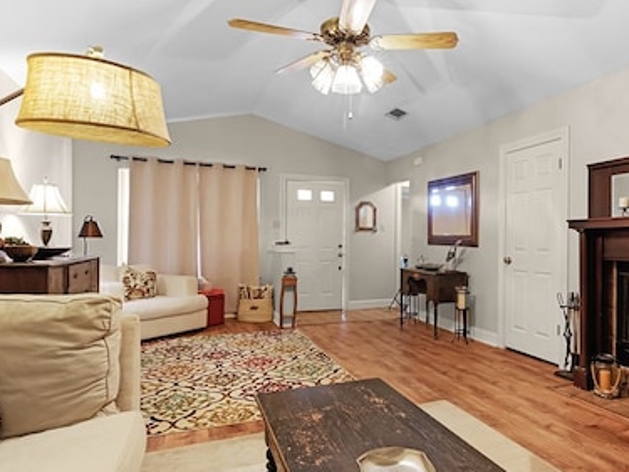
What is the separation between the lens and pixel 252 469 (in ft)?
7.56

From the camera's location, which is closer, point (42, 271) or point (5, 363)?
point (5, 363)

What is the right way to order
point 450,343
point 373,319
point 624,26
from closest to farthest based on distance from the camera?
point 624,26 < point 450,343 < point 373,319

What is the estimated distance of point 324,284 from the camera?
287 inches

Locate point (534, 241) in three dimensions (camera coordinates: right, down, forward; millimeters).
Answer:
(2093, 49, 4134)

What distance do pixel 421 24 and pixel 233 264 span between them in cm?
429

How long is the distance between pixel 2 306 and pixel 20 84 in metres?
3.26

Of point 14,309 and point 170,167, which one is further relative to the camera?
point 170,167

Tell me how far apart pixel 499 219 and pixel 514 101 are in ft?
3.88

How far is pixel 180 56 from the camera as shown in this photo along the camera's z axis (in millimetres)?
4449

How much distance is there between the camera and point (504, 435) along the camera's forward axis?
2478 mm

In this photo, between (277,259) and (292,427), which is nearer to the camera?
(292,427)

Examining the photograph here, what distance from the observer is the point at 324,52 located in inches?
111

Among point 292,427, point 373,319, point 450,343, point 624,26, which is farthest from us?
point 373,319

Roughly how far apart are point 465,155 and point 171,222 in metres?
3.93

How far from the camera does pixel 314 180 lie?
7296 mm

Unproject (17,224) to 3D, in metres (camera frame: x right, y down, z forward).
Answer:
(-2.31, -0.08, 4.22)

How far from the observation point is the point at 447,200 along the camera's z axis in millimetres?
5669

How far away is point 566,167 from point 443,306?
8.44 feet

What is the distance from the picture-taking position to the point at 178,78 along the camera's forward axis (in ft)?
16.6

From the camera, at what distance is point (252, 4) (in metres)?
3.54

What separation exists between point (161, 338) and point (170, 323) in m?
0.19

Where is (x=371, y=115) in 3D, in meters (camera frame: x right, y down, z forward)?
(0.75, -1.49, 5.80)
